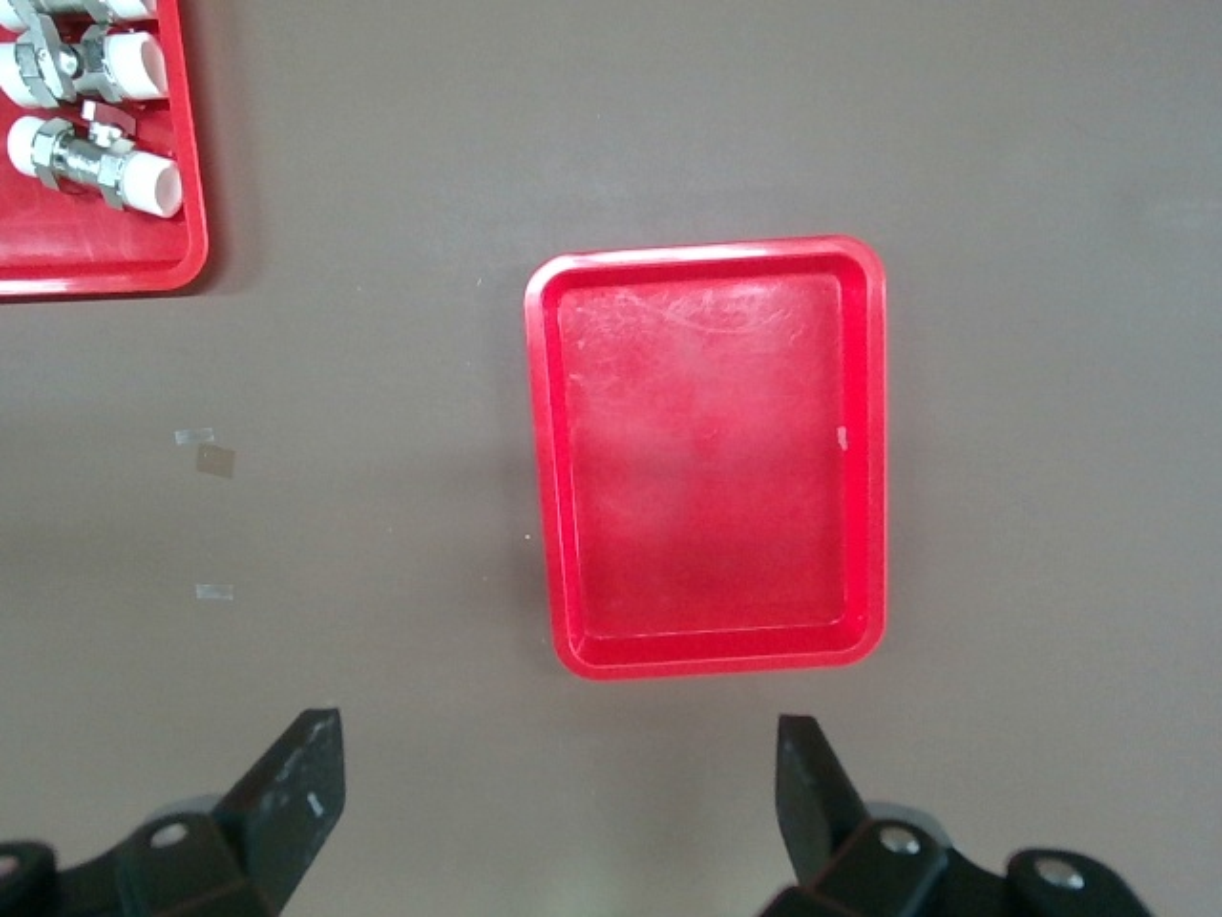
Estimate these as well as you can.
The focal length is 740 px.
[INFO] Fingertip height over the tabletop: 430 millimeters
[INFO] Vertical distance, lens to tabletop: 580 millimeters
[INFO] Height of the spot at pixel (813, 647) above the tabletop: 19 millimeters
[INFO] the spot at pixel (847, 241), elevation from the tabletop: 23 millimeters
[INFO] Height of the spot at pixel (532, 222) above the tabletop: 0 millimeters
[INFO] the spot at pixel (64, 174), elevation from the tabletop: 38 millimeters
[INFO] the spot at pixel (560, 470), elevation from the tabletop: 18 millimeters
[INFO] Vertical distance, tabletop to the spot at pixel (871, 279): 27 millimeters
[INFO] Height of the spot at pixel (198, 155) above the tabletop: 20 millimeters
